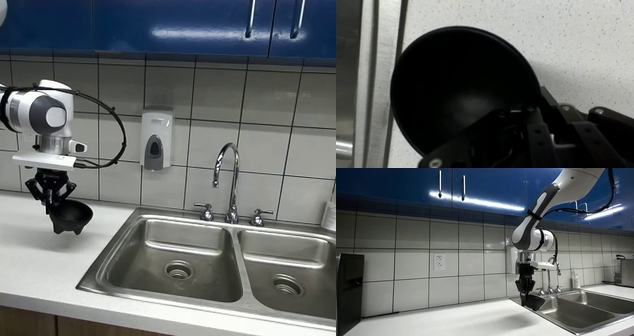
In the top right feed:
Q: What distance is point (x=365, y=89) from the camera at?
1) 18.4 cm 2) 29.1 cm 3) 46.1 cm 4) 73.0 cm
A: 2
Q: What distance is point (x=614, y=30) from the camera at?
1) 18.2 cm 2) 26.9 cm
A: 2
Q: What distance is point (x=464, y=137) from the camera at?
1) 38.7 cm 2) 20.0 cm 3) 10.4 cm 4) 5.4 cm
A: 3
Q: What distance is point (x=533, y=127) from the camera at?
1) 10.3 cm 2) 7.2 cm
A: 1
